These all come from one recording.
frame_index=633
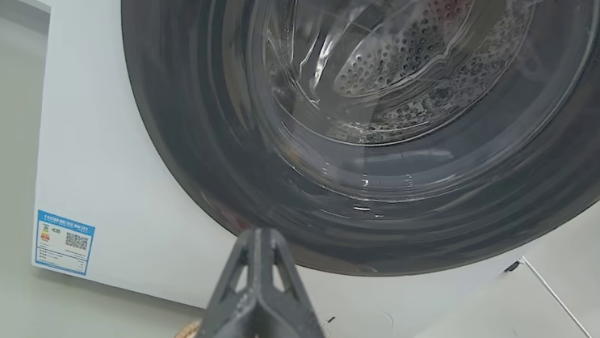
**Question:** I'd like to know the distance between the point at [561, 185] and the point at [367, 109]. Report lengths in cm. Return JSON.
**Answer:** {"result_cm": 21.6}

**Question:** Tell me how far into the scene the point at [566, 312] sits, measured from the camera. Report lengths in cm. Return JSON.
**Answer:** {"result_cm": 130.4}

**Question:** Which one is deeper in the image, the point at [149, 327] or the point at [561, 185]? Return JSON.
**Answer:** {"result": "point at [149, 327]"}

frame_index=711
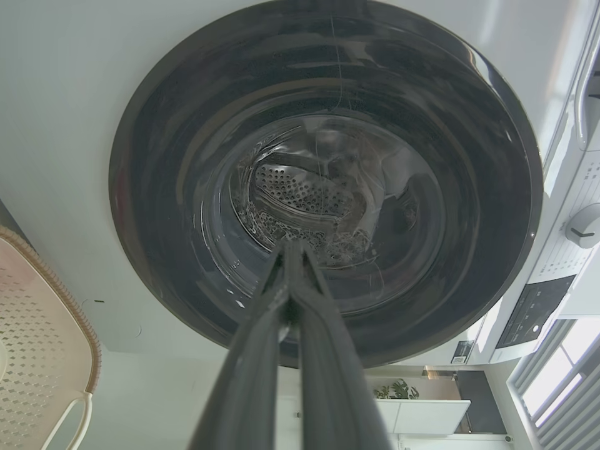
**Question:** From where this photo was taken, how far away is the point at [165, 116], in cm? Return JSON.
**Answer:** {"result_cm": 30.0}

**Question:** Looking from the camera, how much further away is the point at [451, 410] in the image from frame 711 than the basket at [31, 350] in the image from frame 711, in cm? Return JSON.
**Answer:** {"result_cm": 200.7}

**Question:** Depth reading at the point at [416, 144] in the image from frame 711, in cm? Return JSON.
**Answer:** {"result_cm": 31.5}

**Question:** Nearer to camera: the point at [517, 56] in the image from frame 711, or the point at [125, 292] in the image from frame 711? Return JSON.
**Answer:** {"result": "point at [517, 56] in the image from frame 711"}

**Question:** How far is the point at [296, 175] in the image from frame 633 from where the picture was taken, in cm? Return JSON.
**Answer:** {"result_cm": 42.4}

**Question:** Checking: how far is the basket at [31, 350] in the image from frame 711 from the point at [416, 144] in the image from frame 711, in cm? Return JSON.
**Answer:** {"result_cm": 58.3}

